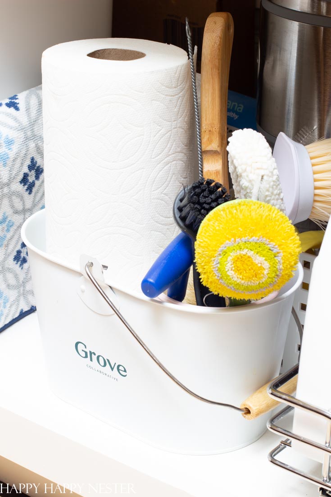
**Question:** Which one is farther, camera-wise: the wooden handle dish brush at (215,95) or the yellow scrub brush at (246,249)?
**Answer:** The wooden handle dish brush is farther.

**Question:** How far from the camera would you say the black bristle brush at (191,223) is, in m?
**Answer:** About 0.721 m from the camera.

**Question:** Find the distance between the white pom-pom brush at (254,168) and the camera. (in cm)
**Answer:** Approximately 73.2 cm.

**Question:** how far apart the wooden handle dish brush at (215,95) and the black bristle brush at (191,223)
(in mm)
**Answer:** It's about 166 mm.

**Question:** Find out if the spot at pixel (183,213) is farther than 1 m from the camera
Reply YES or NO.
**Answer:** NO

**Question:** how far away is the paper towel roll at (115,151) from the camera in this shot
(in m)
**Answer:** The paper towel roll at (115,151) sits about 0.806 m away.

